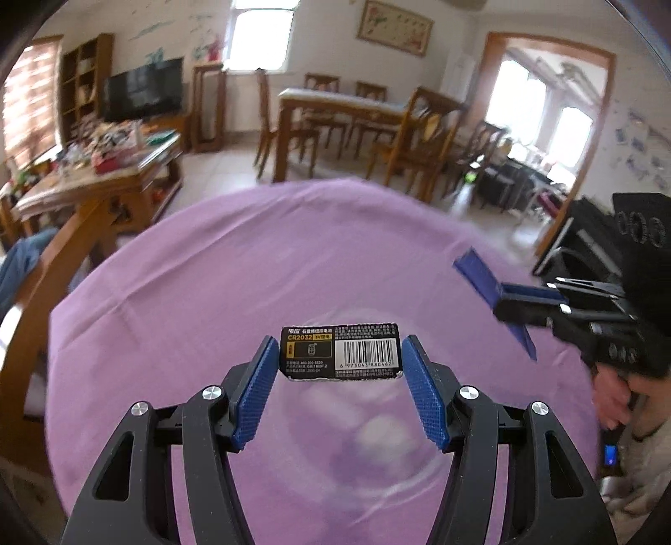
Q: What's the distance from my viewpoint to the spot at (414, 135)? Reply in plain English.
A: Close to 1.74 m.
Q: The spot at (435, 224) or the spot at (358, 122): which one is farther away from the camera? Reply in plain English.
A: Farther: the spot at (358, 122)
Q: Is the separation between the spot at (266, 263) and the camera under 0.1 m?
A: no
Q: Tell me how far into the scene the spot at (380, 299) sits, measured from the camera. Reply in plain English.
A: The spot at (380, 299) sits about 0.25 m away.
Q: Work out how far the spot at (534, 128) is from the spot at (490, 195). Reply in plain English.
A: 2.20 m or so.
